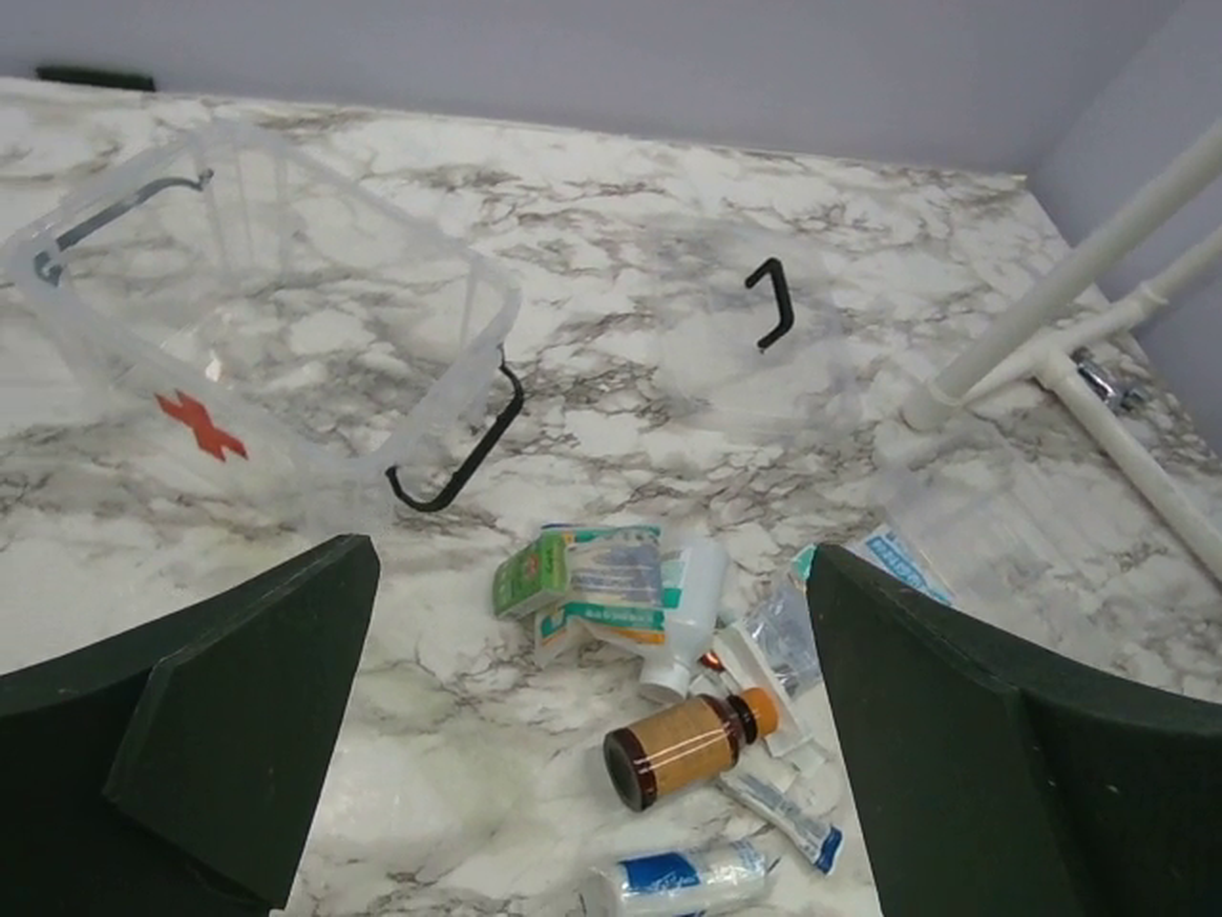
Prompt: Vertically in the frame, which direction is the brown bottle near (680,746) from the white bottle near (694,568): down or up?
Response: down

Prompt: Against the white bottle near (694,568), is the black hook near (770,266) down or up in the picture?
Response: up

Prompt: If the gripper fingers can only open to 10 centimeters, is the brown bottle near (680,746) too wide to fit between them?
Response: nope

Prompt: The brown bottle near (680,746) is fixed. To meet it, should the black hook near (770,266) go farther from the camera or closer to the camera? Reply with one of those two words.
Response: closer

